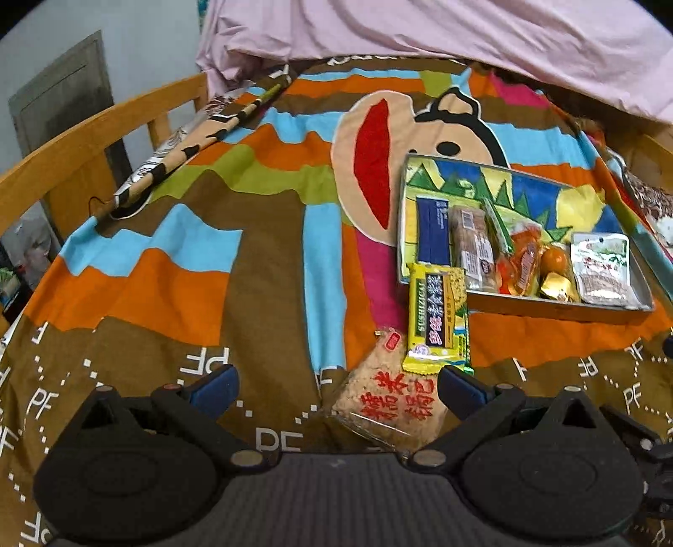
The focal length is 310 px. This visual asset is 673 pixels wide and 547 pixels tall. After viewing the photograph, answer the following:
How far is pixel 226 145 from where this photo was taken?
402 millimetres

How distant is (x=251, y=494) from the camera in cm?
4.8

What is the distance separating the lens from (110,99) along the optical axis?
850 millimetres

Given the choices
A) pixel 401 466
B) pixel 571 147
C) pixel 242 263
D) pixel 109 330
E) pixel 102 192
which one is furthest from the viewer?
pixel 571 147

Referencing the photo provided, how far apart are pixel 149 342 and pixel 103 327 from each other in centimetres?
3.6

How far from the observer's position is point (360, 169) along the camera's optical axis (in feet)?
1.446

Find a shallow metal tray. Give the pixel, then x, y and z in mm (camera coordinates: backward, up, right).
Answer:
[560,309], at (-271, -18, 237)

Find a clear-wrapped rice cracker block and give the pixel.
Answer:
(387, 395)

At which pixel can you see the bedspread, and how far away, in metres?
[189,236], 0.255 metres

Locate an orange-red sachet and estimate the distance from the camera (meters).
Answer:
(524, 263), 0.308 meters

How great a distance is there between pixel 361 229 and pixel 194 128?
14.77 inches

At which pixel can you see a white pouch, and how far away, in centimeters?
[600, 267], 31.0 centimeters

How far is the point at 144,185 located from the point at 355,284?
0.949ft

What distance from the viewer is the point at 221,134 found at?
429 mm

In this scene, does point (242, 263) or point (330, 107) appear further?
point (330, 107)

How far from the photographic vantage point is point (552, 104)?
507 millimetres

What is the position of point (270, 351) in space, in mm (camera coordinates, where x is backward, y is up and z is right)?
(-226, -44, -51)

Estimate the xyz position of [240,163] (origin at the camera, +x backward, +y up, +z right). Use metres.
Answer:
(-0.352, 0.161, -0.121)

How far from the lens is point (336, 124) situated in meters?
0.457

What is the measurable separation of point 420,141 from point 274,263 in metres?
0.338

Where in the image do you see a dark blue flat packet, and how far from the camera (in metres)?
(433, 229), 0.366 metres

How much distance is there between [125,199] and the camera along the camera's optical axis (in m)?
0.297

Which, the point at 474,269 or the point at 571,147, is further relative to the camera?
the point at 571,147
